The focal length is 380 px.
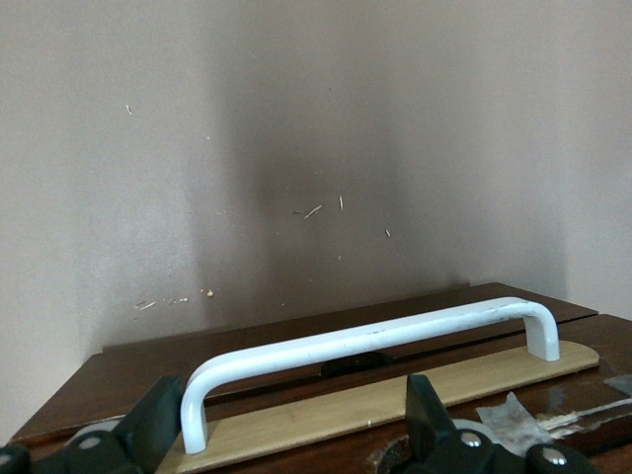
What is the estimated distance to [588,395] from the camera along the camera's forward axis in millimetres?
156

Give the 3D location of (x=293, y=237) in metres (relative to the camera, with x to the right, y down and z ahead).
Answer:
(-0.020, -0.003, 0.299)

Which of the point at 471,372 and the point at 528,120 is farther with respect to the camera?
the point at 528,120

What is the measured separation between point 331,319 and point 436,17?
0.260m

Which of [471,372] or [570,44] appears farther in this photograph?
[570,44]

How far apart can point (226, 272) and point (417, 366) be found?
161 mm

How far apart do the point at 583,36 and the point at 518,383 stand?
13.67 inches

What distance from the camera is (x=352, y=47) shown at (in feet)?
0.981

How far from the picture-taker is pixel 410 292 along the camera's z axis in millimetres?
325

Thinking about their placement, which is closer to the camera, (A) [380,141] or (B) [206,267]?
(B) [206,267]

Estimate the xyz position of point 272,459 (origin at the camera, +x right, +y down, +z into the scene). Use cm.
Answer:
(-1.7, 7.8, 13.6)

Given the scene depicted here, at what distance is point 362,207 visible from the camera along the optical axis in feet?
1.019

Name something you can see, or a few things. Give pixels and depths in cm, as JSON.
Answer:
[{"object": "white handle", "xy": [365, 341], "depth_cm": 15.5}]

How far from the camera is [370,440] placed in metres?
0.142

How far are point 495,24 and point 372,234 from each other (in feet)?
0.694

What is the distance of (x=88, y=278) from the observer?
0.268 m

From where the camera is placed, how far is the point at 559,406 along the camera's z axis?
0.151 metres

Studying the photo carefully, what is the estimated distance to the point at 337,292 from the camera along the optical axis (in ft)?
1.019
